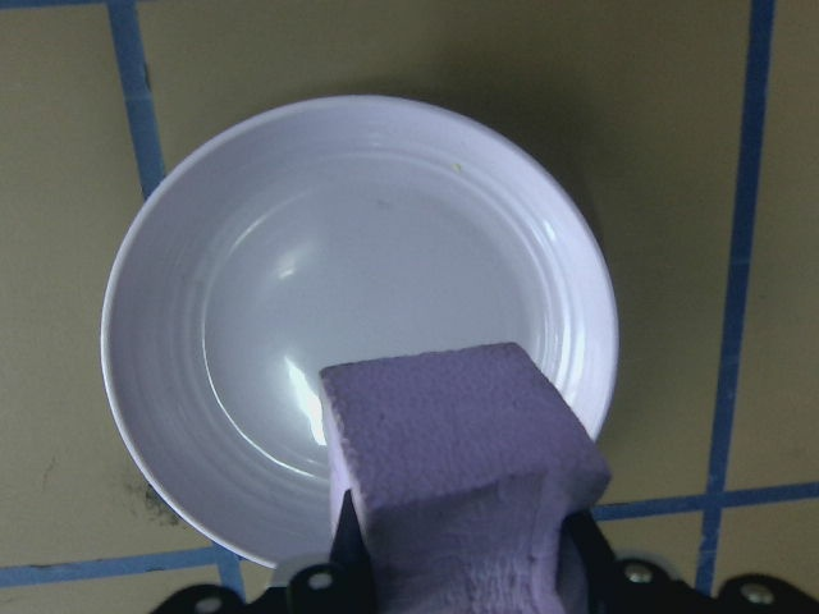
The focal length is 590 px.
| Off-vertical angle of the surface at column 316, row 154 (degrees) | 60 |
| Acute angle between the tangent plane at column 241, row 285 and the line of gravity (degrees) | 82 |
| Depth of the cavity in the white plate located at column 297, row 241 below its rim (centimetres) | 2.3 |
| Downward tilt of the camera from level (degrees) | 72 |
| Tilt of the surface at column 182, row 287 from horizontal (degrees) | 31 |
